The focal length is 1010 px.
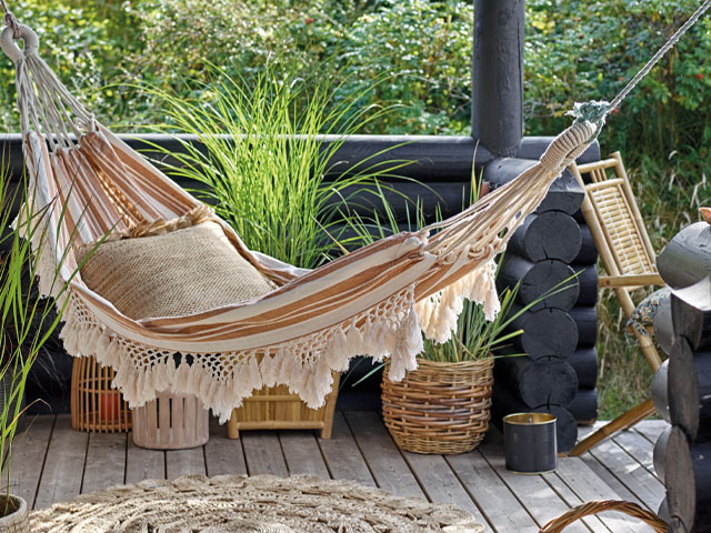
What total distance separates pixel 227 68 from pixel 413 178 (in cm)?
223

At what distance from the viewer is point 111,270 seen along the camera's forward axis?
9.24 ft

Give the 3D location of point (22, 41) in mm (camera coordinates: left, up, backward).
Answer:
(997, 674, -3029)

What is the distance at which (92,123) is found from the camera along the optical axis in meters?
3.05

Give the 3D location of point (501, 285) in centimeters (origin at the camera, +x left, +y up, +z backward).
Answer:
(-50, -7, -345)

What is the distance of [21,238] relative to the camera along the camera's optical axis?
3.16 metres

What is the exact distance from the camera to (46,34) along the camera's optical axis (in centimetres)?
643

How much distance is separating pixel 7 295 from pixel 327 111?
4401 mm

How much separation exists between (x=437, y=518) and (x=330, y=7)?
439 centimetres

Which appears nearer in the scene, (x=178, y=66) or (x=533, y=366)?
(x=533, y=366)

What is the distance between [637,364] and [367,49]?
236 cm

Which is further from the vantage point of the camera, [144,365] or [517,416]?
[517,416]

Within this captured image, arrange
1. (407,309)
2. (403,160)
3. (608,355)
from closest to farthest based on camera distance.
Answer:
(407,309), (403,160), (608,355)

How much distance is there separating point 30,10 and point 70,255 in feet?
14.4

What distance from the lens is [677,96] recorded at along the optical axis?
538 centimetres

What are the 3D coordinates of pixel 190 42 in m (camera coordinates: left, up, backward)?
(0.96, 1.30, -5.86)

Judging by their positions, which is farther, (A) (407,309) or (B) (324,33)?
(B) (324,33)

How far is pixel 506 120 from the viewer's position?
11.9ft

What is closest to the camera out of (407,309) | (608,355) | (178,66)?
(407,309)

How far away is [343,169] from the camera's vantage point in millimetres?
3611

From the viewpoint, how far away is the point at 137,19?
6.60 m

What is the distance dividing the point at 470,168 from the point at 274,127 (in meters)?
0.83

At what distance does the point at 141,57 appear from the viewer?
5.97m
